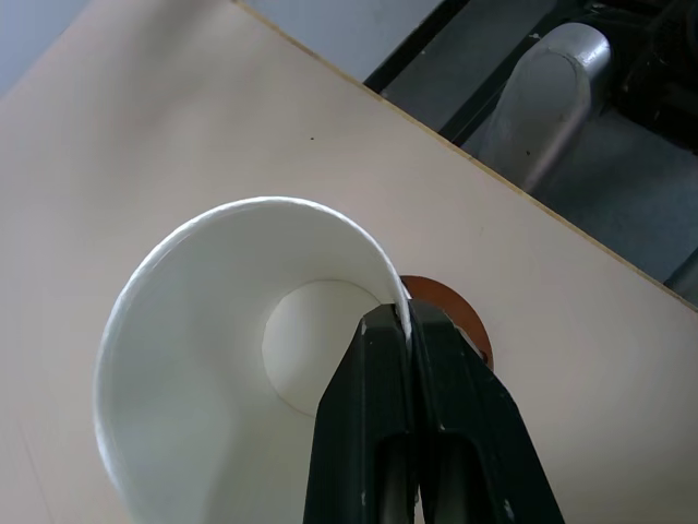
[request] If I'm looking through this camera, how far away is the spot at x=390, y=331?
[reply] 8 centimeters.
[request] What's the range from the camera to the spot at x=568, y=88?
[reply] 40 centimeters.
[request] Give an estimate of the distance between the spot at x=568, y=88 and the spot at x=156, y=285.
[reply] 43 centimeters.
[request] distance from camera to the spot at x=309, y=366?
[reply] 15 centimeters.
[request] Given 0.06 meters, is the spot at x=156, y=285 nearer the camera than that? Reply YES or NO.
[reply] NO.
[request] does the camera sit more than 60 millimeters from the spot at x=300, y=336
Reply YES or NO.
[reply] YES.
